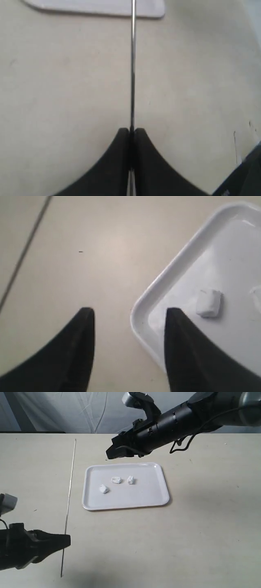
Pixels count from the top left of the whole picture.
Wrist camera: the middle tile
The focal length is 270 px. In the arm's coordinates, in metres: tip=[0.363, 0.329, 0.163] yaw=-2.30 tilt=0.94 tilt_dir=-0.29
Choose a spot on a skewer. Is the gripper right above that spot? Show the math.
Skewer: at (9, 288)
Where the gripper would land: (222, 363)
Gap right in the picture: about -0.316 m
Gap up in the picture: about 0.123 m
Picture right, in the arm's axes = (cos(yaw), sin(yaw)) = (cos(-2.30), sin(-2.30)) = (-0.666, -0.746)
Picture up, in the arm's axes = (-sin(yaw), cos(yaw)) = (0.746, -0.666)
Move = gap right * picture right + gap up * picture up = -0.316 * (-0.666, -0.746) + 0.123 * (0.746, -0.666) = (0.302, 0.154) m
Goal = tip + move = (0.363, 0.329) + (0.302, 0.154) = (0.665, 0.483) m
Length of the move = sqrt(0.302^2 + 0.154^2) = 0.339 m
Lined up (within 0.02 m)? 0.339 >= 0.02, so no
